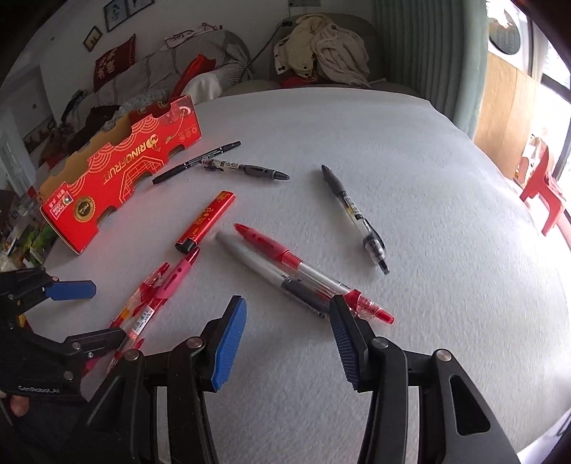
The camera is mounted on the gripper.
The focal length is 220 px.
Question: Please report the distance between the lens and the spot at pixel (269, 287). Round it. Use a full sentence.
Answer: The image puts the spot at pixel (269, 287) at a depth of 15 centimeters.

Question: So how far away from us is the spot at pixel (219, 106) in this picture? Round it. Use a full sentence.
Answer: The spot at pixel (219, 106) is at a depth of 49 centimeters.

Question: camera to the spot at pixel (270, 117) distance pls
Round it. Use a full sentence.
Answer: Measured from the camera, the spot at pixel (270, 117) is 37 centimeters away.

